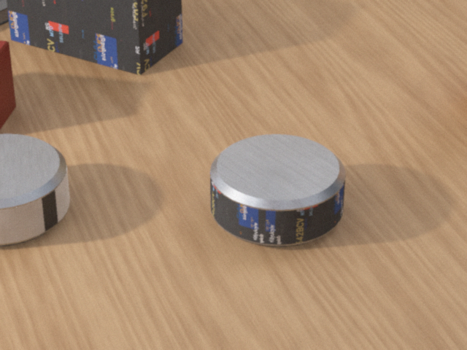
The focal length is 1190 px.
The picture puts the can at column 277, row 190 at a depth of 72.0 cm.
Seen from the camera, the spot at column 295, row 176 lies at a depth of 73.3 cm.
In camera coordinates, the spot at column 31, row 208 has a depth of 71.9 cm.
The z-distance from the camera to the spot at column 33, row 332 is 66.3 cm.
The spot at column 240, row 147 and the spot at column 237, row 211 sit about 5.7 cm from each other.
